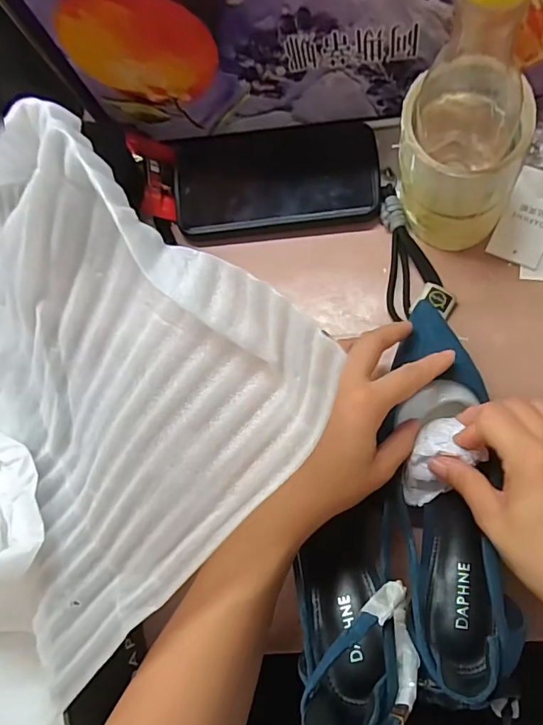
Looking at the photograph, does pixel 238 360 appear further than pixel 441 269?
No

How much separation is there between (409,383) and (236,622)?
166mm

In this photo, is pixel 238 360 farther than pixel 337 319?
No

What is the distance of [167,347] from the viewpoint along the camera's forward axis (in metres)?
0.24

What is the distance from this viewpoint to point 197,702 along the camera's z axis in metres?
0.24

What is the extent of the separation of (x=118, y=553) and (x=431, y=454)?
187 mm

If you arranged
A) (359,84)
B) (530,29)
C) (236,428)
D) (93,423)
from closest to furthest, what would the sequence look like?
(236,428) < (93,423) < (530,29) < (359,84)

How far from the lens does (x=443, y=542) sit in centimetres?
27.5

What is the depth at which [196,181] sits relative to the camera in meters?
0.45

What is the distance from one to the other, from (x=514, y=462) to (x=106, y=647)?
23.4 centimetres

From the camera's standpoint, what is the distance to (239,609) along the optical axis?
24.3 centimetres

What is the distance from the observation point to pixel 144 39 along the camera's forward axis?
14.97 inches

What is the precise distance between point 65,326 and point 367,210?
0.25 m

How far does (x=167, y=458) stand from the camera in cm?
23.7

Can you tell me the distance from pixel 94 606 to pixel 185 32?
14.13 inches

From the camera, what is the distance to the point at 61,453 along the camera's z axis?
11.52 inches

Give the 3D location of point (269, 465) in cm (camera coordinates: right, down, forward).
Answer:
(0.0, 5.1, 22.3)

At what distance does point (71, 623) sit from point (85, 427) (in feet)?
0.36

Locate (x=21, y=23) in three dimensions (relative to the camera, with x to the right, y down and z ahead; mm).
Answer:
(-147, -202, 381)

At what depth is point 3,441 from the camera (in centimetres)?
29.6

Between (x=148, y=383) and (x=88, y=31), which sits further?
(x=88, y=31)

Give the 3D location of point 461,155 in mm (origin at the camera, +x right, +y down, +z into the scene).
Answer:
(149, -153, 378)

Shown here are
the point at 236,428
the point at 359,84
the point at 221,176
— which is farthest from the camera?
the point at 221,176
